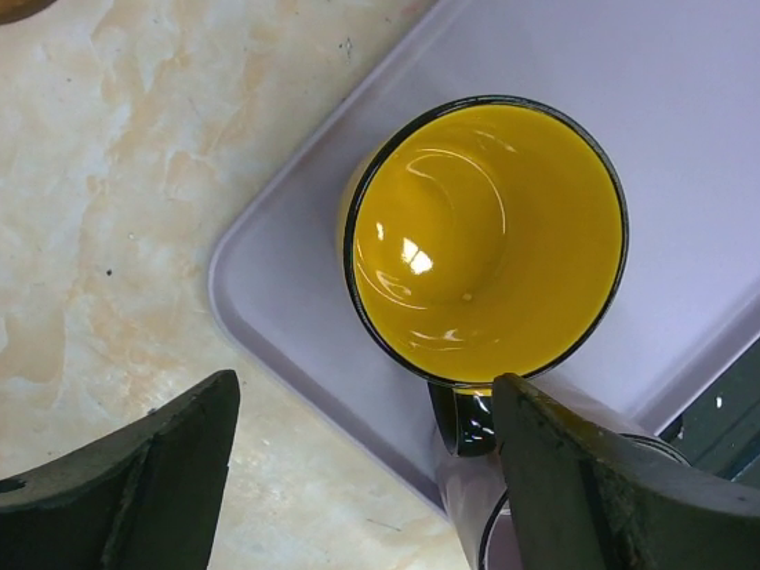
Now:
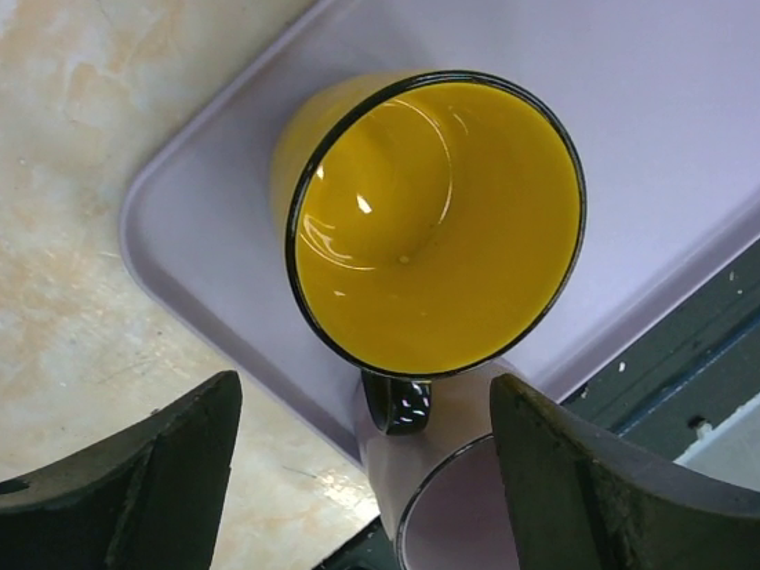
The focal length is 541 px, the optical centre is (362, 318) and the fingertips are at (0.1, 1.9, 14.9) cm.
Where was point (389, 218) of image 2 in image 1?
[451, 261]
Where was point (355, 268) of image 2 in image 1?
[422, 308]
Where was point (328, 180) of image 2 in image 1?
[390, 229]
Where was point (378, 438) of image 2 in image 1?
[454, 475]
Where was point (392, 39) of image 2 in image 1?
[434, 101]
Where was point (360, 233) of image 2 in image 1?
[426, 277]
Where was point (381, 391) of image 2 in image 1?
[449, 409]
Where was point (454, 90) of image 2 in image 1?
[483, 118]
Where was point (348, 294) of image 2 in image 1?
[416, 329]
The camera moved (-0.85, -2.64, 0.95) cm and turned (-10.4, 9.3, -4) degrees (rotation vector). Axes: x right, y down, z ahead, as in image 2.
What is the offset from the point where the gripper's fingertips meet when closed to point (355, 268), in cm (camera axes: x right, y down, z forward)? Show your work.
Match in image 1: (422, 308)
Lens distortion: small
With the camera's turn undone = (422, 308) rotated by (10.4, -9.3, 4) degrees = (338, 210)
Parallax in y = 210 - 268 = -58 px
Pixels from centre = 210 - 318 = -108 px
Depth = (focal length * move down - pixels from centre * move ahead) / parallax = (541 * (-2.64) - (-108) * 0.95) / (-58) = (-1428.24 - (-102.6)) / (-58) = -1325.64 / (-58) = 22.9 cm
Right of the camera = (x - centre x) * depth / focal length = (355 - 362) * 22.9 / 541 = -0.3 cm
Down from the camera = (y - centre y) * depth / focal length = (268 - 318) * 22.9 / 541 = -2.1 cm
Offset = (right, down, depth) - fingertips = (-0.3, -2.1, 22.9) - (0.1, 1.9, 14.9) = (-0.4, -4.0, 8.0) cm
Between the fingers? no
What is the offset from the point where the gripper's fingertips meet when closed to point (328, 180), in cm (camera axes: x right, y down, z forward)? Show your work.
Match in image 1: (390, 229)
Lens distortion: small
With the camera's turn undone = (390, 229) rotated by (10.4, -9.3, 4) degrees = (311, 122)
Parallax in y = 122 - 180 = -58 px
Pixels from centre = 122 - 318 = -196 px
Depth = (focal length * move down - pixels from centre * move ahead) / parallax = (541 * (-2.64) - (-196) * 0.95) / (-58) = (-1428.24 - (-186.2)) / (-58) = -1242.04 / (-58) = 21.4 cm
Right of the camera = (x - centre x) * depth / focal length = (328 - 362) * 21.4 / 541 = -1.3 cm
Down from the camera = (y - centre y) * depth / focal length = (180 - 318) * 21.4 / 541 = -5.5 cm
Offset = (right, down, depth) - fingertips = (-1.3, -5.5, 21.4) - (0.1, 1.9, 14.9) = (-1.4, -7.4, 6.5) cm
Between the fingers? no
